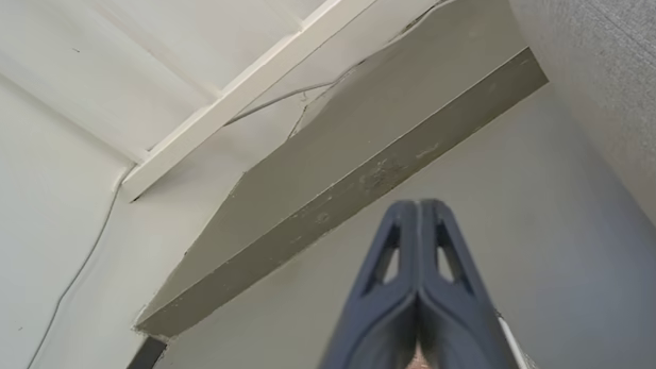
The segment joining the surface at x=283, y=169 and the surface at x=223, y=96 has a length of 191 mm.
The surface at x=617, y=330 is at a depth of 480 mm.
Looking through the camera, the surface at x=223, y=96 is about 923 mm away.
The surface at x=281, y=105 lies at a distance from the surface at x=212, y=337 of about 497 mm.
